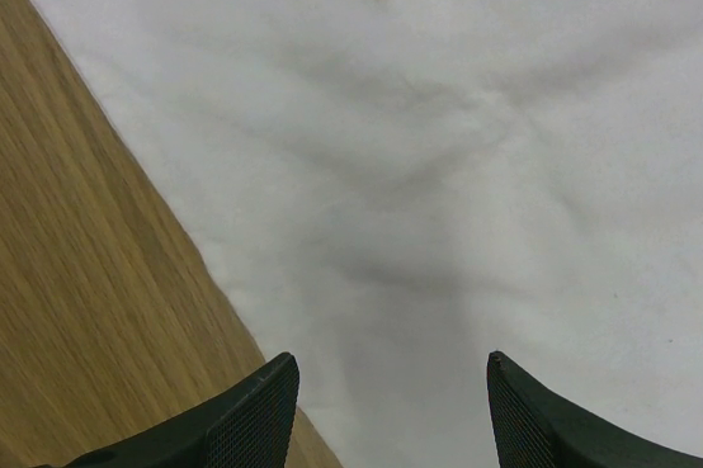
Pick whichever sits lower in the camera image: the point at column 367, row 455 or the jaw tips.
The point at column 367, row 455 is lower in the camera image.
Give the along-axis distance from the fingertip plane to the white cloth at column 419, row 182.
Counting only the direction the gripper points, the white cloth at column 419, row 182 is ahead of the jaw tips by 5.9 centimetres.
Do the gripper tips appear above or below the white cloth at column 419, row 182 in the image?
The gripper tips appear below the white cloth at column 419, row 182 in the image.
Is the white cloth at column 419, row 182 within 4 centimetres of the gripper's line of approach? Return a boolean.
true
